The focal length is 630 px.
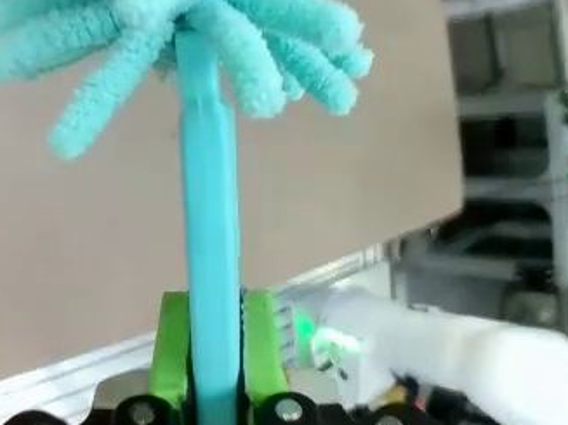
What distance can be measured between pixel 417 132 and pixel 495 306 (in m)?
2.08

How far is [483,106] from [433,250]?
57.9 cm

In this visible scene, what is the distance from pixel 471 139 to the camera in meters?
2.54

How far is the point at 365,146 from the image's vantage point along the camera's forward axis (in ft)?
2.87

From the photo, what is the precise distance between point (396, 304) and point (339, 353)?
0.398 ft

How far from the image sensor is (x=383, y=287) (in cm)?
114.9

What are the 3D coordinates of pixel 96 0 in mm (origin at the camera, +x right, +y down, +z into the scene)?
(-33, -38, 104)

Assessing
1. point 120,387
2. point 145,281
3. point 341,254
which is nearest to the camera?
point 120,387

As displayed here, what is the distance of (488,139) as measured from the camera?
2634 millimetres

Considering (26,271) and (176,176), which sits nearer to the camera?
(26,271)

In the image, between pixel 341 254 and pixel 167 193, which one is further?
pixel 341 254

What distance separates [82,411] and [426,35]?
29.78 inches

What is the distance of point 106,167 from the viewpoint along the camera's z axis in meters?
0.61

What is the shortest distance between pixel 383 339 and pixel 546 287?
123.8 cm

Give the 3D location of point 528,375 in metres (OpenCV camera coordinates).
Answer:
(0.317, 0.210, 0.753)

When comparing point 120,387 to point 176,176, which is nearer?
point 120,387

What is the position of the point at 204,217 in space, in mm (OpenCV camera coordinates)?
(-14, 1, 111)

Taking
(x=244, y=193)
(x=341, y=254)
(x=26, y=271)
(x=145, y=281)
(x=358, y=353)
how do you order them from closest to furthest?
(x=26, y=271) → (x=145, y=281) → (x=244, y=193) → (x=341, y=254) → (x=358, y=353)

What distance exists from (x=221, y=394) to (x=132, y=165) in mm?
536

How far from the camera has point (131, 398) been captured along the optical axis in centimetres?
10.8

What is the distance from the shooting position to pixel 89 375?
766 millimetres

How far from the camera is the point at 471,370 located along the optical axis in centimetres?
79.8

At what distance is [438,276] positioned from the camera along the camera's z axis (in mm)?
2565
